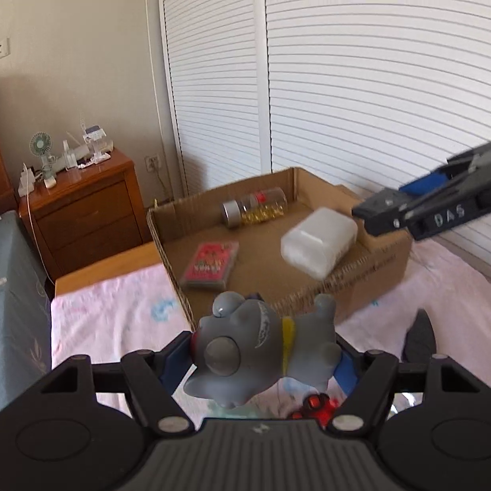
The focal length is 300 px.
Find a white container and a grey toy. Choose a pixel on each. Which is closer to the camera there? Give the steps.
White container: pixel (315, 245), depth ≈ 33.1 cm
Grey toy: pixel (243, 347), depth ≈ 11.9 cm
Compare the depths: 11.9 < 33.1
Closer: grey toy
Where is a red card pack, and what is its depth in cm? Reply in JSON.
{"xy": [209, 268], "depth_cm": 35.0}
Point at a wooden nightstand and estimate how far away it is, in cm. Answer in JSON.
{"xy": [90, 218], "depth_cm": 98.1}
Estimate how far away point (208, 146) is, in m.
1.179
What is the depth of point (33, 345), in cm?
53.2
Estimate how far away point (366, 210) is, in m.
0.234
